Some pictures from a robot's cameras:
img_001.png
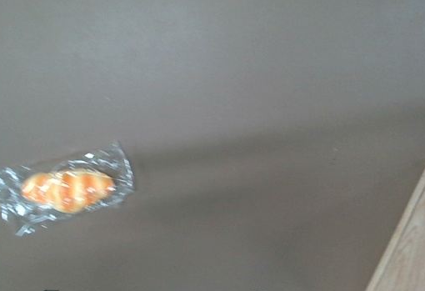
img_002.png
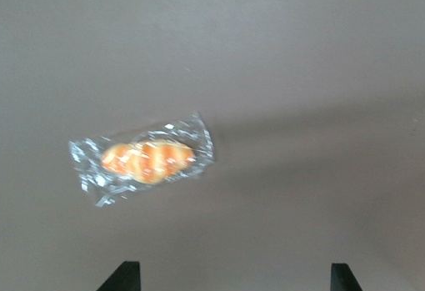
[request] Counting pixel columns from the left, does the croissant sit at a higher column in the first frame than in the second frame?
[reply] no
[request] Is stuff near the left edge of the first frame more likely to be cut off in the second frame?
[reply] no
